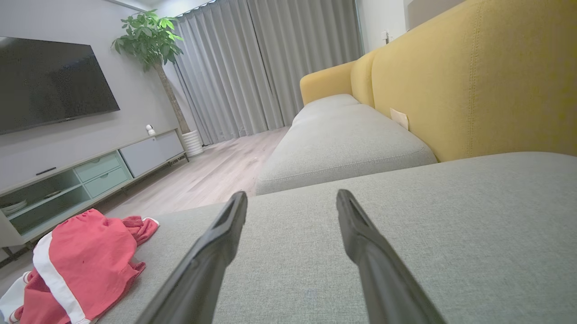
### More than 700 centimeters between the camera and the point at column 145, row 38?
no

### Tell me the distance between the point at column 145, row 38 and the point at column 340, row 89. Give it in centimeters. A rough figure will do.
About 258 centimeters apart.

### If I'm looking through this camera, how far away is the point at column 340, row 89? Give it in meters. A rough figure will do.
Roughly 2.71 meters from the viewpoint.

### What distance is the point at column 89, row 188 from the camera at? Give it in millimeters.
Close to 1848 millimeters.

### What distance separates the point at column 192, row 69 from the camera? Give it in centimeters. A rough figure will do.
Depth: 372 centimeters.

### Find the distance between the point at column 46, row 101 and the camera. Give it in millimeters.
Close to 1846 millimeters.

